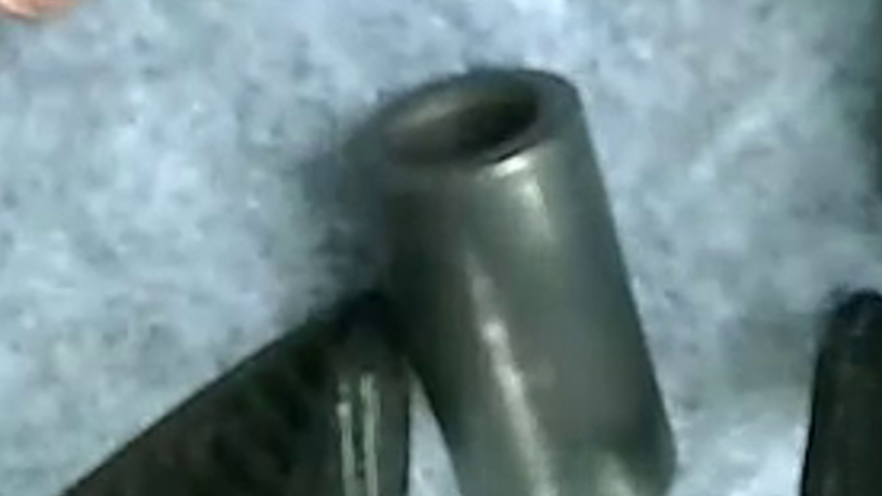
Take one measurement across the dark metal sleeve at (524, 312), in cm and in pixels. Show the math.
Physical span ≈ 1.7 cm
Edges: (405, 345), (628, 284)
Span in pixels = √((628 − 405)² + (345 − 284)²) = 231 px
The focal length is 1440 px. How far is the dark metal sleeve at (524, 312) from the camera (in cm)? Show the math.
Distance = focal length × physical span / span in pixels = 1440 × 1.7 / 231 = 10.6 cm
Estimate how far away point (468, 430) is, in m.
0.106
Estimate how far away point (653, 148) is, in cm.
11.4
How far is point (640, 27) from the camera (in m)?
0.110
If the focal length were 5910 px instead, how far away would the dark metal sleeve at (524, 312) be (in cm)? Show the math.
Distance = focal length × physical span / span in pixels = 5910 × 1.7 / 231 = 43.5 cm
